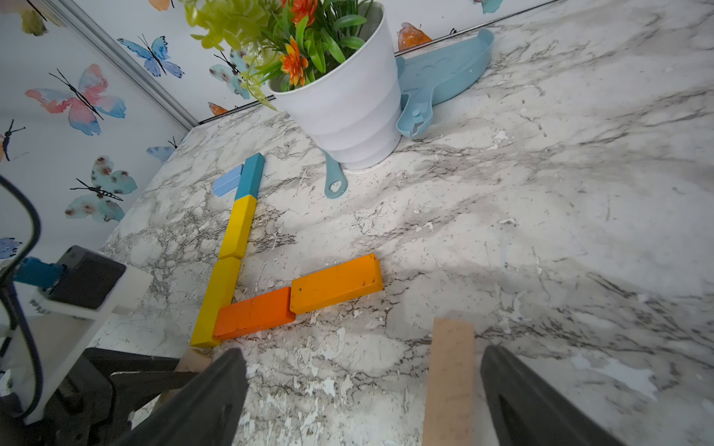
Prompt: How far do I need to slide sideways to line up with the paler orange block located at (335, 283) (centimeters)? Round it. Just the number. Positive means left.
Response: 2

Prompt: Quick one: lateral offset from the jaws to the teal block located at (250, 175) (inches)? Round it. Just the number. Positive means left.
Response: 7

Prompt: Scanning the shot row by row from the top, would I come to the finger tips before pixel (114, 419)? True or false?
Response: true

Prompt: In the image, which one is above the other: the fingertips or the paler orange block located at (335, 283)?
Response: the paler orange block located at (335, 283)

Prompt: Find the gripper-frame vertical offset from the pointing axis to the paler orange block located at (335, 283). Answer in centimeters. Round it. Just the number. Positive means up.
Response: -6

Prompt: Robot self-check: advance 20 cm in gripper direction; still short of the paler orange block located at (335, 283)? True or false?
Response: false

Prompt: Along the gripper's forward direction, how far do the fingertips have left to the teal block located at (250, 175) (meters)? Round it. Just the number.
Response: 0.31

